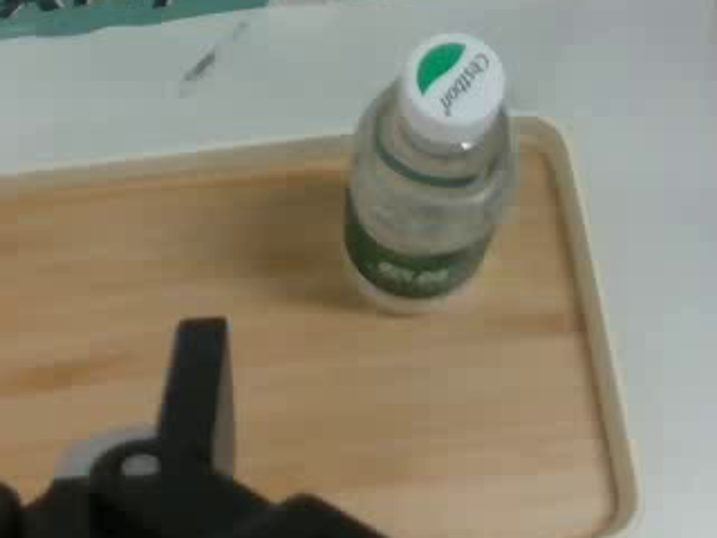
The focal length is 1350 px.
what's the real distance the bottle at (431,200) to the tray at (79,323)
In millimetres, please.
~190 millimetres
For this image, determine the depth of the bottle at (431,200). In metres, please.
~0.461 metres
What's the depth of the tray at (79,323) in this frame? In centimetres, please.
~57.6 centimetres
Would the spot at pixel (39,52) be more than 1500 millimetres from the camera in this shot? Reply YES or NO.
NO
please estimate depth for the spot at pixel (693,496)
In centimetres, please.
~57.6 centimetres
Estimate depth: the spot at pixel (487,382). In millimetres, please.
~578 millimetres
